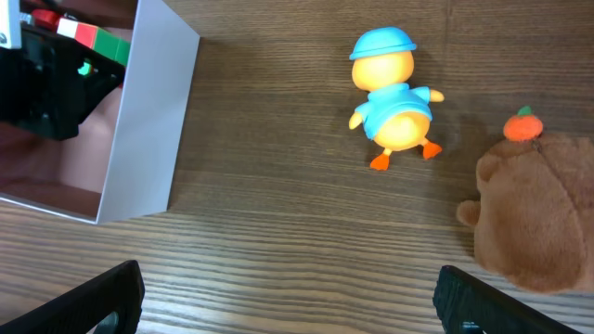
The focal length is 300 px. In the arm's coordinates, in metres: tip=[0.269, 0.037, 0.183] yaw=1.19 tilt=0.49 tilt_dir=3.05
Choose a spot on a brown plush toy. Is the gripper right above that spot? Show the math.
Brown plush toy: at (531, 217)
Where the gripper would land: (325, 210)
Offset right in the picture ≈ 0.138 m
Offset up in the picture ≈ 0.006 m (as if seen from straight overhead; perspective puts the point's pixel below the landing spot)
Picture right, in the arm's axes = (cos(yaw), sin(yaw)) = (cos(1.19), sin(1.19)) = (0.372, 0.928)
Picture up, in the arm's axes = (-sin(yaw), cos(yaw)) = (-0.928, 0.372)
Move = offset right × picture right + offset up × picture up = 0.138 × (0.372, 0.928) + 0.006 × (-0.928, 0.372) = (0.046, 0.130) m
Target = tip + move = (0.269, 0.037) + (0.046, 0.130) = (0.315, 0.167) m
Distance to move = √(0.046² + 0.130²) = 0.138 m
Lined up (within 0.02 m)? 0.138 ≥ 0.02, so no
